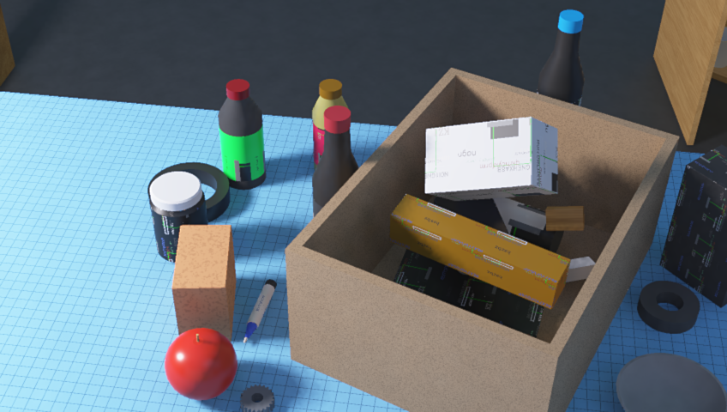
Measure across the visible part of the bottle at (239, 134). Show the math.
Real size ≈ 5.6 cm
Opposite edges: (219, 136), (262, 132)
Size in pixels = √((262 - 219)² + (136 - 132)²) = 43 px
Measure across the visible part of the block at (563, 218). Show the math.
Real size ≈ 4.4 cm
Opposite edges: (546, 218), (583, 218)
Size in pixels = 583 - 546 = 37 px
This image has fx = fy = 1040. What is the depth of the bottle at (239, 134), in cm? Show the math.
Depth = focal length · real size / size in pixels = 1040 · 5.6 / 43 = 135.4 cm
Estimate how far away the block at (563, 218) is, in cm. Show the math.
Depth = focal length · real size / size in pixels = 1040 · 4.4 / 37 = 123.7 cm
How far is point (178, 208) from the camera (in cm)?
124.3
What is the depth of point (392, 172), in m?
1.24
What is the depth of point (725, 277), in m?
1.23
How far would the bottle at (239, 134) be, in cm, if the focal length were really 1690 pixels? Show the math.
Depth = focal length · real size / size in pixels = 1690 · 5.6 / 43 = 220.1 cm
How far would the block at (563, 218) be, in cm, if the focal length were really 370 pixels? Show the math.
Depth = focal length · real size / size in pixels = 370 · 4.4 / 37 = 44.0 cm
